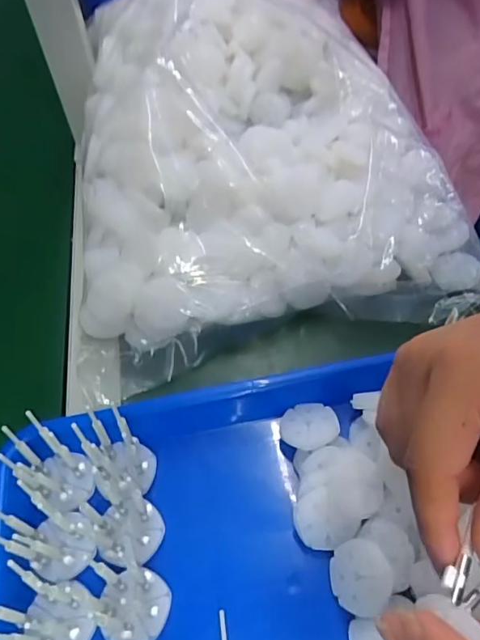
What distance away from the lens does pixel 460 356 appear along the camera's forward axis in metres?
0.21

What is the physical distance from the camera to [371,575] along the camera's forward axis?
264 millimetres

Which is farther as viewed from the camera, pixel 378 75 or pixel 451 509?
pixel 378 75

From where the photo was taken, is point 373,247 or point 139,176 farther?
point 139,176

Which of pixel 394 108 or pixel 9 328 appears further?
pixel 9 328

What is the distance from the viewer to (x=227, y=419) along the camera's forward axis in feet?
1.12

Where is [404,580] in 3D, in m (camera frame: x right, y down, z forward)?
(0.086, 0.137, 0.259)

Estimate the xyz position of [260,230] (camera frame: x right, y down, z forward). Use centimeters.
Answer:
(1.7, -7.0, 40.9)

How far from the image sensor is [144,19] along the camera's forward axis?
1.614 ft

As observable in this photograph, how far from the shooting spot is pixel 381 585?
0.851 ft

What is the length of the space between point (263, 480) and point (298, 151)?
0.28 metres

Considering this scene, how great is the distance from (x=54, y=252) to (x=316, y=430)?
420 millimetres

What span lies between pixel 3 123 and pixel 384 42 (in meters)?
0.54

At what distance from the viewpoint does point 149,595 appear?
0.28m

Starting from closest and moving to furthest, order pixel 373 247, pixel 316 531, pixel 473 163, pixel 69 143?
pixel 316 531 < pixel 373 247 < pixel 69 143 < pixel 473 163

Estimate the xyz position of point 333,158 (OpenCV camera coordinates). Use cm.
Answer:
(7.9, -13.6, 43.5)

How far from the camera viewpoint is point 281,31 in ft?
1.76

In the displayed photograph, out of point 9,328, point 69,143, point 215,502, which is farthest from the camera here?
point 9,328

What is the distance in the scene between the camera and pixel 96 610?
0.903 feet

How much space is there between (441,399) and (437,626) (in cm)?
8.2

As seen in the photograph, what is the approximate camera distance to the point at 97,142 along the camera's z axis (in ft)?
1.44

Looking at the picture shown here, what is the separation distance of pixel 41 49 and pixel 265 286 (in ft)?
0.99

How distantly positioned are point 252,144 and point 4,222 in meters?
0.33
